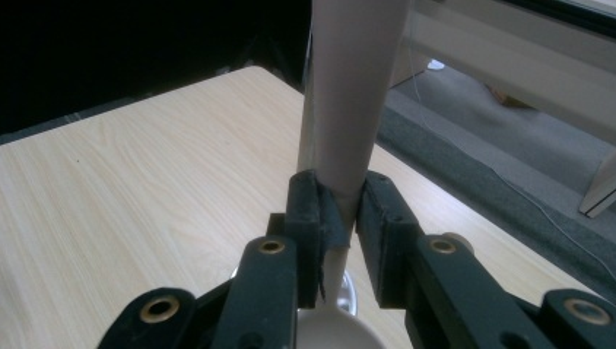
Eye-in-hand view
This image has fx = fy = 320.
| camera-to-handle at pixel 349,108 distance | 7.3 cm |
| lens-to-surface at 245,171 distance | 47.0 cm |
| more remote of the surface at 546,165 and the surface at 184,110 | the surface at 546,165 |
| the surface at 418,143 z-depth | 142.3 cm |
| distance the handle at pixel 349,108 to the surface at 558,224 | 148.4 cm |
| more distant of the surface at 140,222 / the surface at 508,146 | the surface at 508,146 |
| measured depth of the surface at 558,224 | 120.1 cm |
